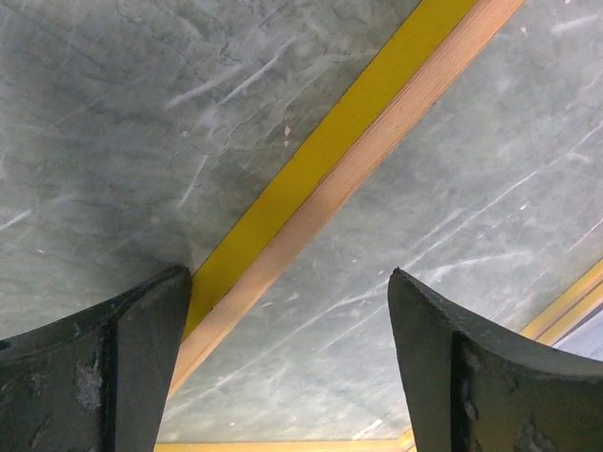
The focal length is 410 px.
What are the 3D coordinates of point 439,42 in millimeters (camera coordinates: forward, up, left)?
(125, 57, -43)

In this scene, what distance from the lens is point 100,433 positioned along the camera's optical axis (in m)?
0.085

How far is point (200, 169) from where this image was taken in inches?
5.11

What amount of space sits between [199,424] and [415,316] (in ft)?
0.531

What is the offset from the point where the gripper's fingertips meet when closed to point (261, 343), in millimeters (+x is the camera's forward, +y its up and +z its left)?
(51, -39, 15)

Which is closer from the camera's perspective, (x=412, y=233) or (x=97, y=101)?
(x=97, y=101)

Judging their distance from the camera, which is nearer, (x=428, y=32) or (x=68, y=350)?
(x=68, y=350)

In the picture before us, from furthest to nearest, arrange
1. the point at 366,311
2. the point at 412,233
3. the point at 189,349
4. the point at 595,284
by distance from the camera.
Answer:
the point at 595,284
the point at 366,311
the point at 412,233
the point at 189,349

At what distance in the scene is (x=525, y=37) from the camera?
155 millimetres

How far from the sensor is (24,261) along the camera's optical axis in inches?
4.83

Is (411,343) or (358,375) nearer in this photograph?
(411,343)

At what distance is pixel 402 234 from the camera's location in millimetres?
196

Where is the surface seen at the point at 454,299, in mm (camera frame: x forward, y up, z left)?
(263, -48, -100)

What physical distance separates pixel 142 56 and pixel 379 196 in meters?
0.105

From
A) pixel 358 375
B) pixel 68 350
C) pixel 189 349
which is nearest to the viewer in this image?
pixel 68 350

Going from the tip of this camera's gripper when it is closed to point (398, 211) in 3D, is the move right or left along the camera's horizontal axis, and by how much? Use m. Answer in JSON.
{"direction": "right", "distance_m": 0.049}

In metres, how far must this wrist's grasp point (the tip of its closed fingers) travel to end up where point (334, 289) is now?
0.056

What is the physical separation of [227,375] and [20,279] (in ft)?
0.360

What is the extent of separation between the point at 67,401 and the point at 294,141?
0.098 meters

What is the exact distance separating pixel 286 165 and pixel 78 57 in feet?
0.225

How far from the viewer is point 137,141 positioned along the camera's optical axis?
116mm

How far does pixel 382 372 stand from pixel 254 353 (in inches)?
4.69

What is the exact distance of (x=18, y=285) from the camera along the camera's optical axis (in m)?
0.127

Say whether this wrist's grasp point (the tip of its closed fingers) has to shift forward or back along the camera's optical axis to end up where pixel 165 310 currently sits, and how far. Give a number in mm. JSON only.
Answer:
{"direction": "back", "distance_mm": 27}

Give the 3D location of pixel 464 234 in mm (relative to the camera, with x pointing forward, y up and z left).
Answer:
(219, -4, -88)

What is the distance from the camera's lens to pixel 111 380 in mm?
89

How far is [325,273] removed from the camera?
18.9 centimetres
